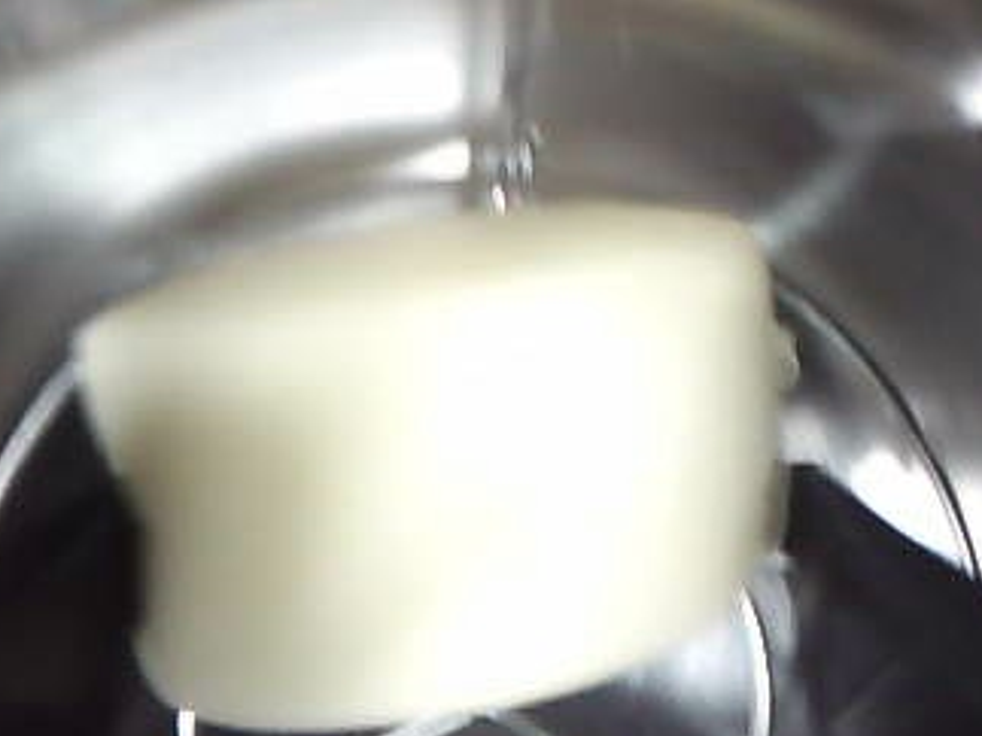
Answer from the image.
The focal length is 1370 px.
Measured along its longest side, the smooth bun is about 53mm.
The distance from the camera to the smooth bun comes out to 99mm.
Measured across, the smooth bun comes to 36mm.
